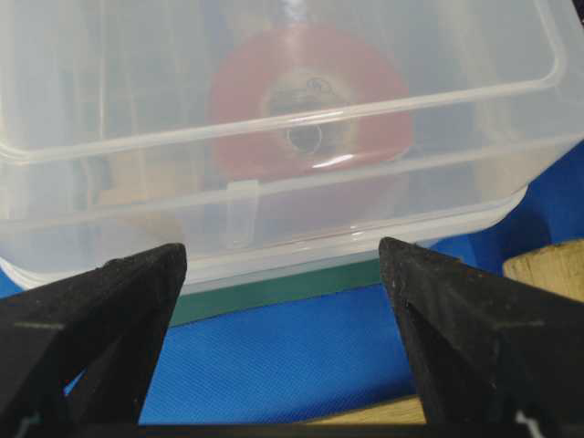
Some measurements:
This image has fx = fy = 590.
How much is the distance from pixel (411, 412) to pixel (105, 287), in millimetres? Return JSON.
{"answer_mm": 203}
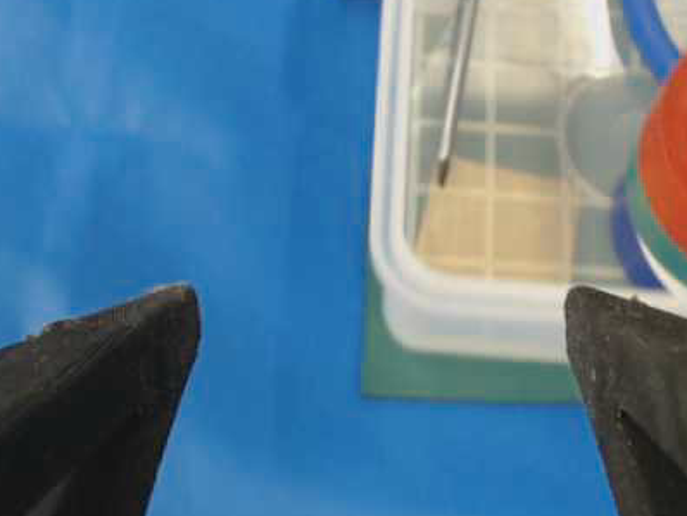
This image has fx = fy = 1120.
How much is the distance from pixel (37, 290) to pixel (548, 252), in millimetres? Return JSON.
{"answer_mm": 161}
